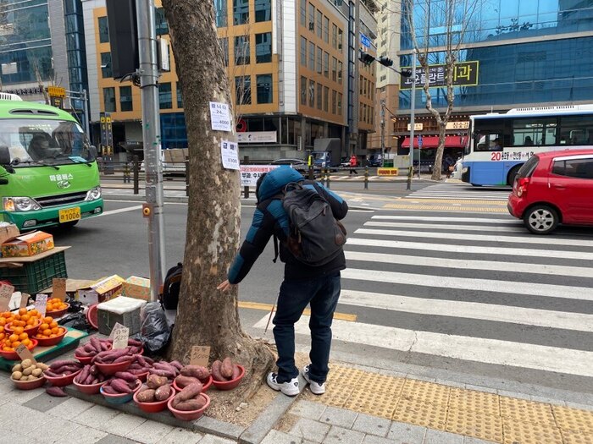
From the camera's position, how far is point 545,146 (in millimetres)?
18688

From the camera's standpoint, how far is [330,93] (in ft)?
174

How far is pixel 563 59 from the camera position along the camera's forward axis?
37.0 meters

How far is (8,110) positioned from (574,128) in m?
19.8

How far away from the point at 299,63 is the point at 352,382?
43.2 m

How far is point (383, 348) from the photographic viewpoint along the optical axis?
4.41 metres

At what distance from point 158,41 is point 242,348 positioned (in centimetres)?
320

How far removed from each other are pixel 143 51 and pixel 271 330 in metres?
3.20

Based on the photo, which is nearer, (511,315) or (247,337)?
(247,337)

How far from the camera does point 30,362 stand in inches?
137

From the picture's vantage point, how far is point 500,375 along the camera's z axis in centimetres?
383

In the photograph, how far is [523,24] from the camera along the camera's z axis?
37.6 meters

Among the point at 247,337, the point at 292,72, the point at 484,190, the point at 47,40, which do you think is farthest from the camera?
the point at 47,40

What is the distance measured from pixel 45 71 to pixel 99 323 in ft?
190

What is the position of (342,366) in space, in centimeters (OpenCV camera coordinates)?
(40, 126, 382)

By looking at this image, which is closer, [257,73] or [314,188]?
[314,188]

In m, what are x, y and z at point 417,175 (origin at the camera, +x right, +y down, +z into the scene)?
(9.54, -3.68, 34.59)

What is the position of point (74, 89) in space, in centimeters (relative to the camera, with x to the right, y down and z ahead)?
(-2610, -1567, 5159)

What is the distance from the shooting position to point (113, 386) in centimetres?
314

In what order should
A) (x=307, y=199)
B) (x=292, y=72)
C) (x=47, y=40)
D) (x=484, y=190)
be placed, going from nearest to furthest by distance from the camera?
(x=307, y=199), (x=484, y=190), (x=292, y=72), (x=47, y=40)

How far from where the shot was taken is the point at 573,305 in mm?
5453

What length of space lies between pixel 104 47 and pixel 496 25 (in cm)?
4046

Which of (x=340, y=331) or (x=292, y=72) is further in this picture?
(x=292, y=72)
